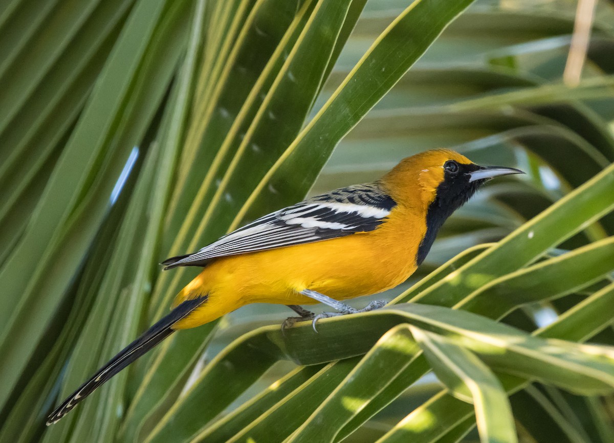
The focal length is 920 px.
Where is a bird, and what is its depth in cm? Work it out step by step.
Location: (315, 252)
Edge pixels: (46, 421), (522, 171)
Apparent size = sqrt((522 - 46)^2 + (421 - 171)^2) = 538 px
Physical size: about 18.5 cm
Distance from the camera = focal length * physical size / apparent size = 920 * 18.5 / 538 = 31.6 cm
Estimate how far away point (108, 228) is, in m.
0.28
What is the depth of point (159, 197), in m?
0.27
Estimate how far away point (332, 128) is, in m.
0.26
